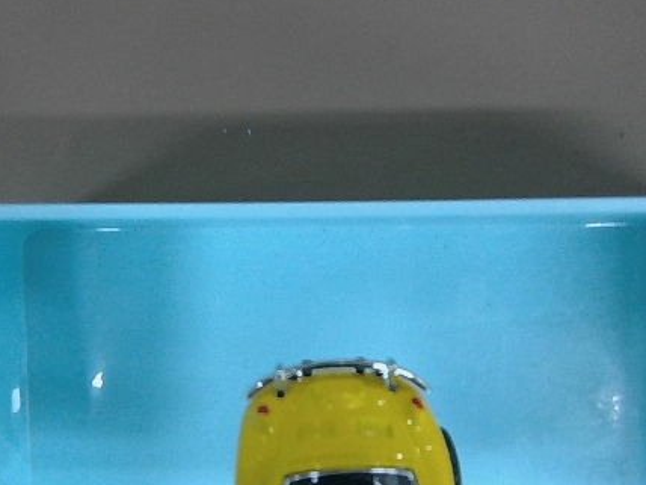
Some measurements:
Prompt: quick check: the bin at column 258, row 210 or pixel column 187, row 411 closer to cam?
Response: The bin at column 258, row 210.

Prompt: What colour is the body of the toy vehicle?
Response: Yellow

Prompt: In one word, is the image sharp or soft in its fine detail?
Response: Soft

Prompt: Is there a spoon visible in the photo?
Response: No, there is no spoon in view.

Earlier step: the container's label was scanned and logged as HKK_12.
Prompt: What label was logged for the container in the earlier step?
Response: The container's label was logged as HKK_12.

